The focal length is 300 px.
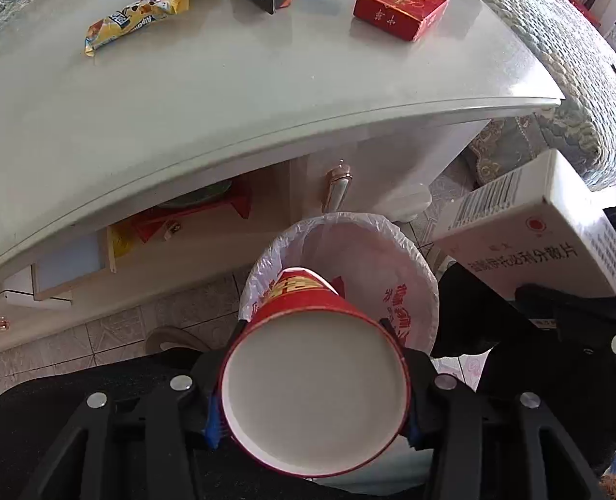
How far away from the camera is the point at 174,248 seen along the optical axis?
1.644 feet

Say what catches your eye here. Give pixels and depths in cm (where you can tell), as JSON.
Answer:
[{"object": "dark-clothed leg", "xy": [100, 384]}, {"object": "red paper cup", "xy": [316, 389], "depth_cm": 7.5}, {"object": "yellow snack wrapper", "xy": [136, 20]}, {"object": "white glass-topped table", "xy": [219, 109]}, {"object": "red packet", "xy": [401, 7], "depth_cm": 16.3}]

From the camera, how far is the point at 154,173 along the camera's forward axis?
0.15 metres

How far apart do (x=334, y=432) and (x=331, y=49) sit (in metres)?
0.22

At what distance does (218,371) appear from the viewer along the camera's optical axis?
3.29 inches

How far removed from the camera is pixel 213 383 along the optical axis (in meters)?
0.08

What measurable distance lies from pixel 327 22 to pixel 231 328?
1.792ft

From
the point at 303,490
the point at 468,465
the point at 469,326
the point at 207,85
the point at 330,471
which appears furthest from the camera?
the point at 469,326

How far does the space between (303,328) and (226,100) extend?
15.0cm

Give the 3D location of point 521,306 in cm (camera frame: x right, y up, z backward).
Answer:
(8.6, -2.3, -9.5)

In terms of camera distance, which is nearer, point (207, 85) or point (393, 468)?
point (207, 85)

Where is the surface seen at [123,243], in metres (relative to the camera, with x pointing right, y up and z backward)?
(-0.332, 0.012, -0.459)

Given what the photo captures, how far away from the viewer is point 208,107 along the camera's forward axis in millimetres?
160

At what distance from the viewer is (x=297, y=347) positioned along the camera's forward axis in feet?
0.25

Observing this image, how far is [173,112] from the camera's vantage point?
6.23 inches

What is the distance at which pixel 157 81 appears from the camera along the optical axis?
164 millimetres

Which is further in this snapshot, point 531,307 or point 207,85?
point 207,85

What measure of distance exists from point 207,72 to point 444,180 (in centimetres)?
65.5
